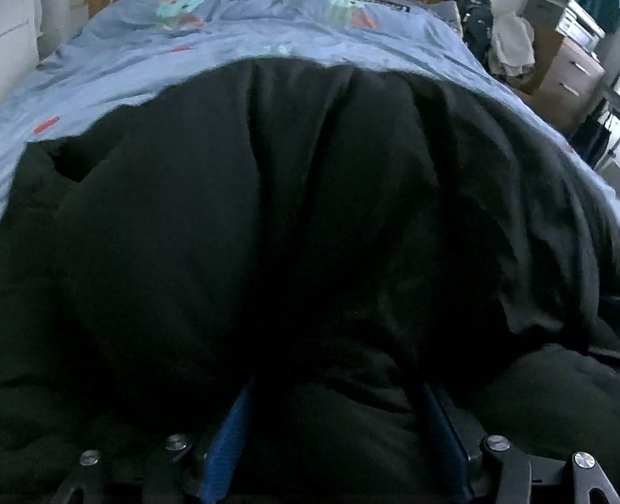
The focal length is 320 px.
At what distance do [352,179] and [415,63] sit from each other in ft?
2.182

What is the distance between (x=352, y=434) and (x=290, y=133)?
9.8 cm

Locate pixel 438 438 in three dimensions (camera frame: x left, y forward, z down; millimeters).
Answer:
(-37, 74, 53)

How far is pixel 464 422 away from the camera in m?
0.071

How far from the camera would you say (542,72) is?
3.356ft

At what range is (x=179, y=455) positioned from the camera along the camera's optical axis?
0.061 m

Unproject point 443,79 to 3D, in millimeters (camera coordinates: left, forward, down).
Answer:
(-266, 549, -376)

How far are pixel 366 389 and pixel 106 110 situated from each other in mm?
423

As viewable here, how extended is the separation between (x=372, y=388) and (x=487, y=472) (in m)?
0.043

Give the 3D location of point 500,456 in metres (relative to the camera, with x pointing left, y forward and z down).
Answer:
(-0.046, 0.053, 0.048)

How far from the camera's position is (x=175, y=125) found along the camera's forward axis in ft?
0.316

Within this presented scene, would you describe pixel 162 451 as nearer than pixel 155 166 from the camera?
Yes

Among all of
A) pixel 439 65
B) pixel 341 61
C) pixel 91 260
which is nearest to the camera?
pixel 91 260

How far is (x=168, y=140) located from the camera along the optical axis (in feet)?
0.305

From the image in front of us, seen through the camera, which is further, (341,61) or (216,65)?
(341,61)

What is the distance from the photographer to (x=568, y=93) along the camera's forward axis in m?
1.066

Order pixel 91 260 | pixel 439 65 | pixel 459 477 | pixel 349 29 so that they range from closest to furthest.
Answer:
pixel 459 477 → pixel 91 260 → pixel 439 65 → pixel 349 29

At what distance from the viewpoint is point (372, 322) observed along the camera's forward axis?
0.302 ft

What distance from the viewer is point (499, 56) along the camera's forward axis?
3.447 ft

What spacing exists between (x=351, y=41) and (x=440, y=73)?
0.736ft

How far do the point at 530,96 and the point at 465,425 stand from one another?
1.679 metres

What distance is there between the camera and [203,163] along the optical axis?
0.095m
